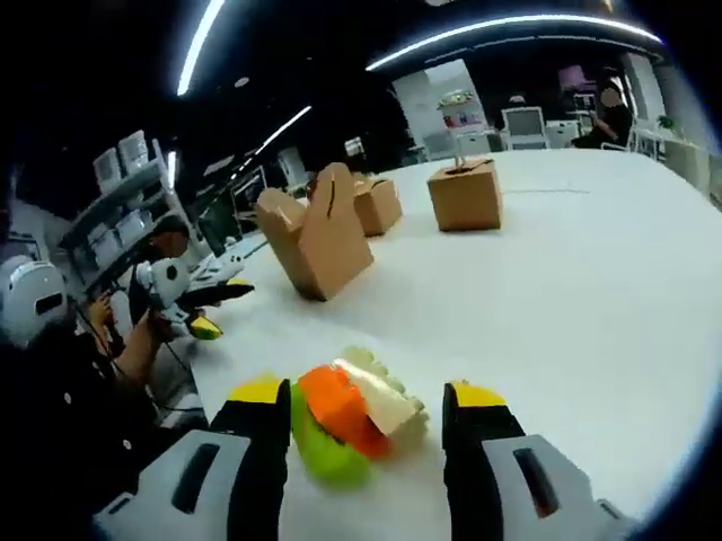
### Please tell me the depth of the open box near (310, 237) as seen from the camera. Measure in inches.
11 in

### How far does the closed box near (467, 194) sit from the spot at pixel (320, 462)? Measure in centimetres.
32 cm

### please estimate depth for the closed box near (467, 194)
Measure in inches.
11 in

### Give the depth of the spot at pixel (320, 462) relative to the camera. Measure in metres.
0.08 m

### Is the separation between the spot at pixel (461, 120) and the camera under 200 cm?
nope

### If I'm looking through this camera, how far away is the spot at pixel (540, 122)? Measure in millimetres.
1538 mm

